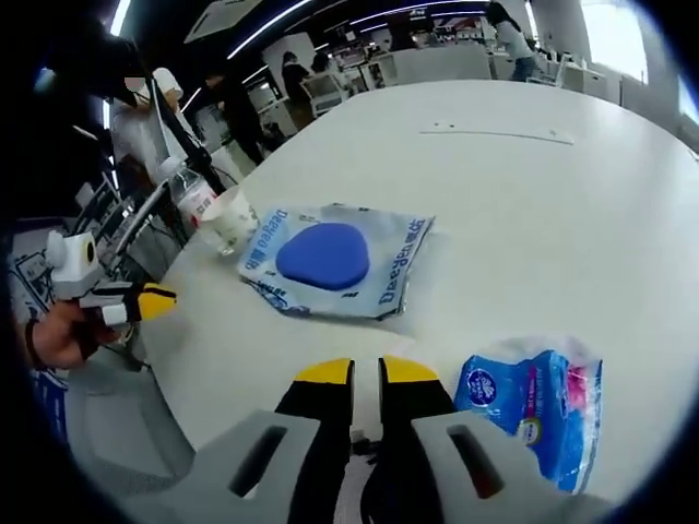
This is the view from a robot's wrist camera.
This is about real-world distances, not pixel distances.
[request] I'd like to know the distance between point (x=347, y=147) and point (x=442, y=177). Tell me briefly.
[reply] Just about 0.234 m.
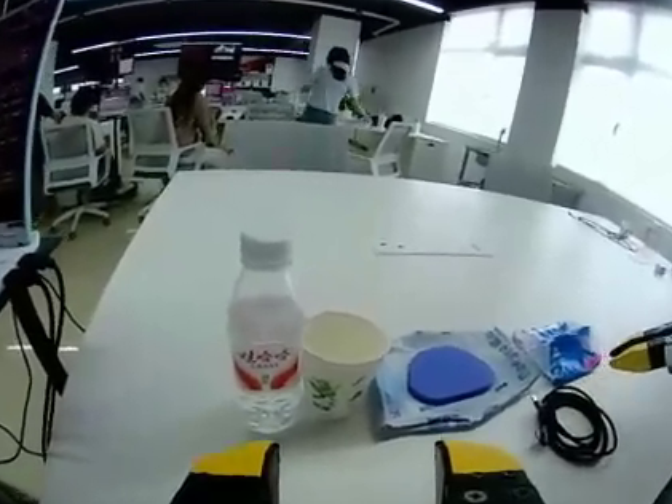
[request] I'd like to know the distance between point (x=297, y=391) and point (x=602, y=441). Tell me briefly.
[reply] Just about 0.349 m.
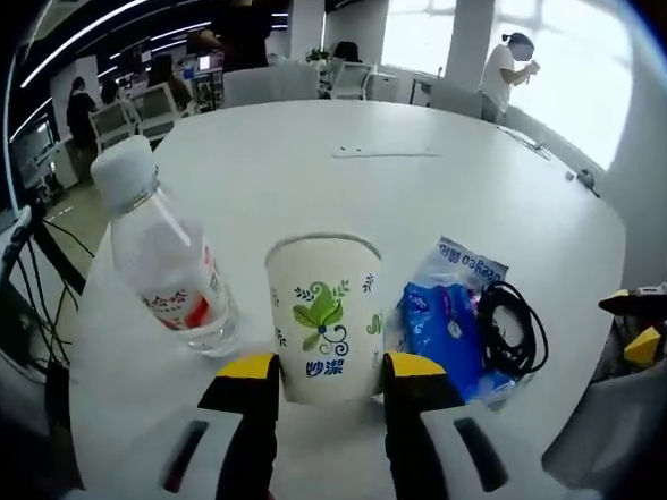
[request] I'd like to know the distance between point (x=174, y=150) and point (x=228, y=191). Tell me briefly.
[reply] Just about 0.328 m.
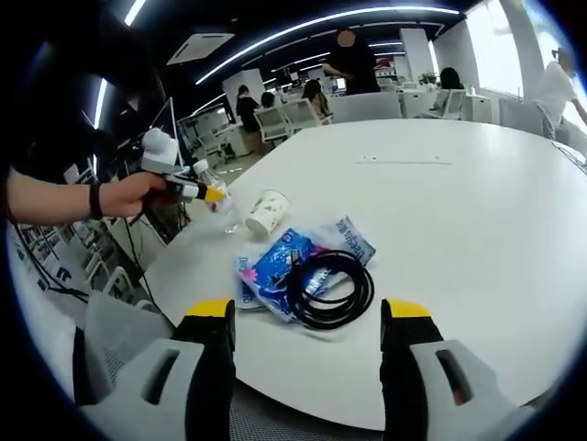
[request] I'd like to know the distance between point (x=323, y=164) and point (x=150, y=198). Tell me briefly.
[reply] Just about 0.494 m.
